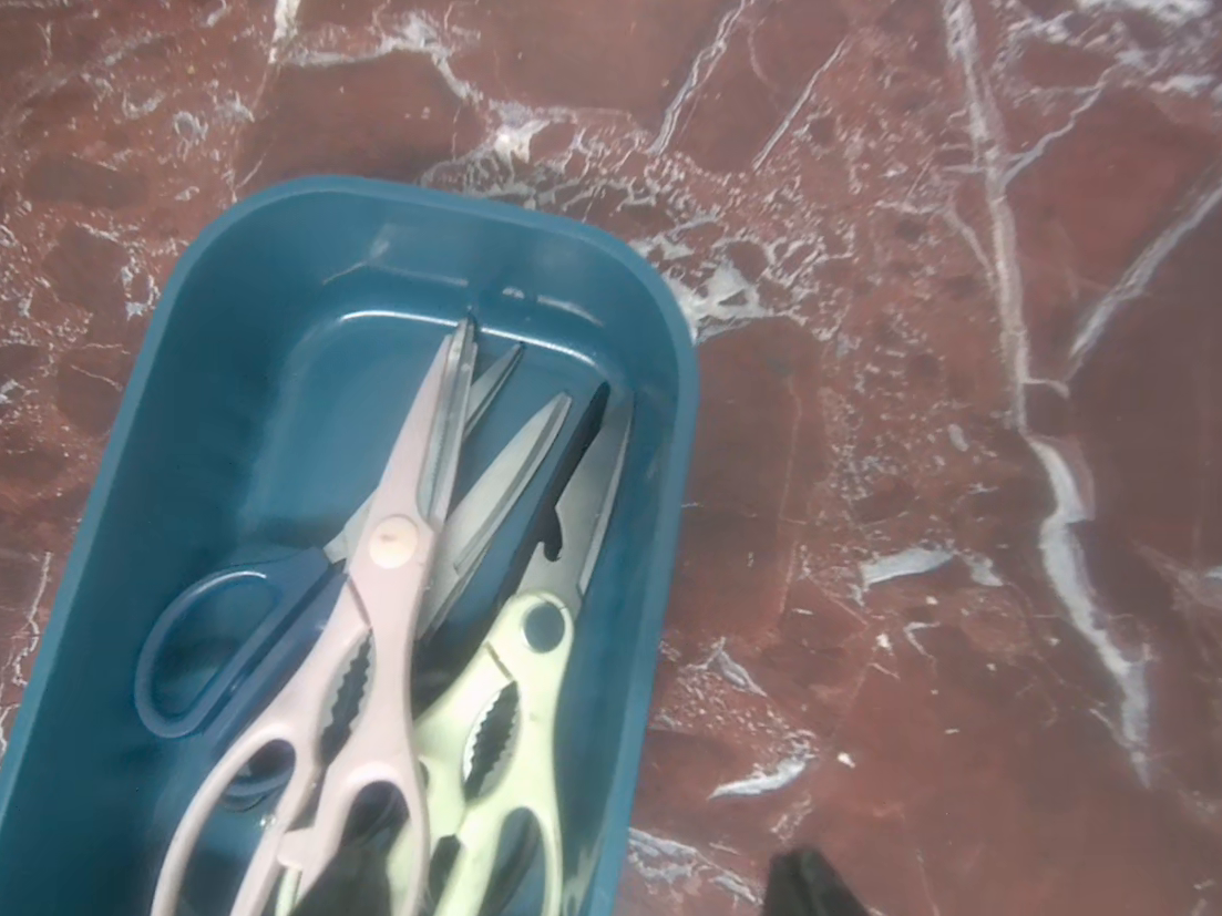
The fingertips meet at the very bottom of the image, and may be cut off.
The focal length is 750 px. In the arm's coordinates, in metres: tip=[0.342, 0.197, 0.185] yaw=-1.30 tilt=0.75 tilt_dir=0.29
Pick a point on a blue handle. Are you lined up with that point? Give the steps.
Blue handle: at (290, 628)
Where the gripper would land if it went straight down: (581, 776)
Offset right in the picture ≈ -0.095 m
Offset up in the picture ≈ 0.041 m
Picture right, in the arm's axes = (cos(yaw), sin(yaw)) = (cos(-1.30), sin(-1.30)) = (0.267, -0.964)
Picture up, in the arm's axes = (-sin(yaw), cos(yaw)) = (0.964, 0.267)
Move = offset right * picture right + offset up * picture up = -0.095 * (0.267, -0.964) + 0.041 * (0.964, 0.267) = (0.014, 0.103) m
Goal = tip + move = (0.342, 0.197) + (0.014, 0.103) = (0.356, 0.300) m
Length of the move = sqrt(0.014^2 + 0.103^2) = 0.104 m
Lined up (within 0.02 m)? 0.104 >= 0.02, so no
